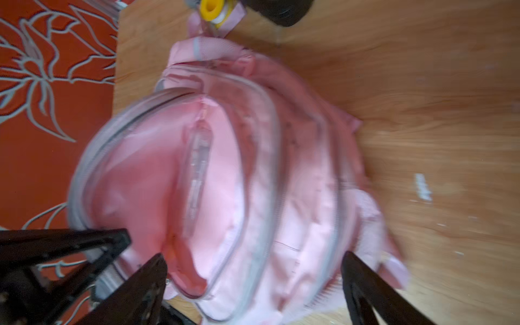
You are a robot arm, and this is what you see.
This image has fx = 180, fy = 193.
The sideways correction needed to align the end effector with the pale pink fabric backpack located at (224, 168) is 2.7 cm to the left.
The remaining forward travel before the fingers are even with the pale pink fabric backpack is 9.2 cm.
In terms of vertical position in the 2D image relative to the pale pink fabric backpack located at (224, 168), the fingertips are further down.
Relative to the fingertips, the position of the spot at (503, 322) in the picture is lower.
